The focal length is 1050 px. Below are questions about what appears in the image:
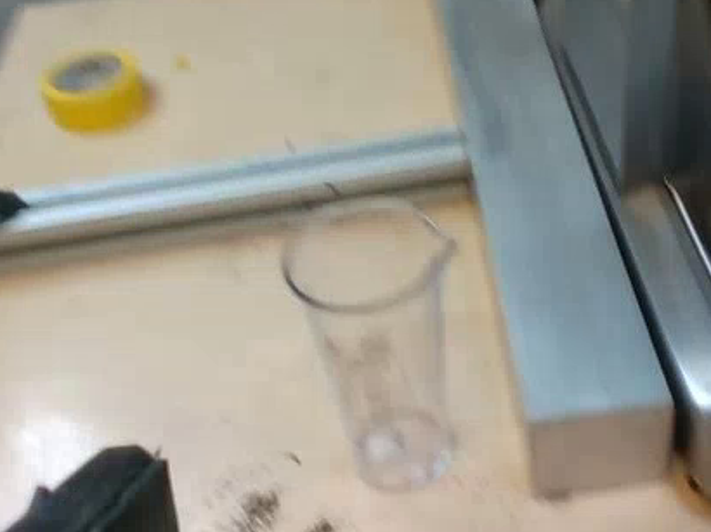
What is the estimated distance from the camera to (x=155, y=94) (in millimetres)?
657

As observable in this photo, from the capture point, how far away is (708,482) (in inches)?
14.74

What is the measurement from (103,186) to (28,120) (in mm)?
126

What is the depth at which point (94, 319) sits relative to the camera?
516 mm

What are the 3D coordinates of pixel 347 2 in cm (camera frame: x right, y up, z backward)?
(-0.5, 17.6, -70.7)

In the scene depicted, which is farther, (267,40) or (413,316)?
(267,40)

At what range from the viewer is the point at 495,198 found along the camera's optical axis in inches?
18.01

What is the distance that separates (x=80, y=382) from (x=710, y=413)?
279 mm

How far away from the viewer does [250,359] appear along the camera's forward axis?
0.480 m

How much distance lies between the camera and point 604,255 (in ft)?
1.373

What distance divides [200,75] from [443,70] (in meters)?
0.170

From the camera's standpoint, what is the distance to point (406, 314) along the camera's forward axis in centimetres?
34.0

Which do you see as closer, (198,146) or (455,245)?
(455,245)

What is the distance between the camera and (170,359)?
1.602 ft

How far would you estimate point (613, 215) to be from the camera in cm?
44.0

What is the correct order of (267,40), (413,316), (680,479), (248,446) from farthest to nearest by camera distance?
(267,40) > (248,446) > (680,479) > (413,316)

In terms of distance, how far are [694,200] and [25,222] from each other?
326mm

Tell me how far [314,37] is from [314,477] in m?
0.345

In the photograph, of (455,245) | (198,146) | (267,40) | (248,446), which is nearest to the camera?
(248,446)

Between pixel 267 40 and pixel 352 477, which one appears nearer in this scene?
pixel 352 477

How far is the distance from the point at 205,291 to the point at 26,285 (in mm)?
94

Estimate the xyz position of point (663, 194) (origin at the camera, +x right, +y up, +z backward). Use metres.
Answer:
(0.128, 0.030, -0.433)

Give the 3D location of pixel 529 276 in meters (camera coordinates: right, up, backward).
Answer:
(0.070, -0.004, -0.418)
